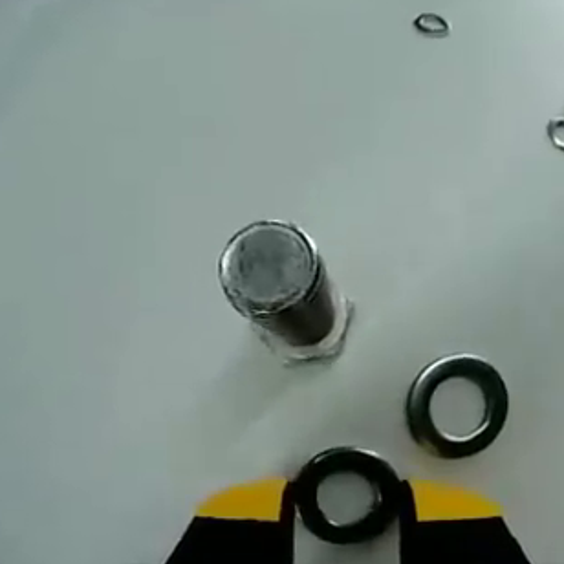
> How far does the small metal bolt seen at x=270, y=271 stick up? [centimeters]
6.7 centimetres
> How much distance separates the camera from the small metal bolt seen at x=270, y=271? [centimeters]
7.0 centimetres
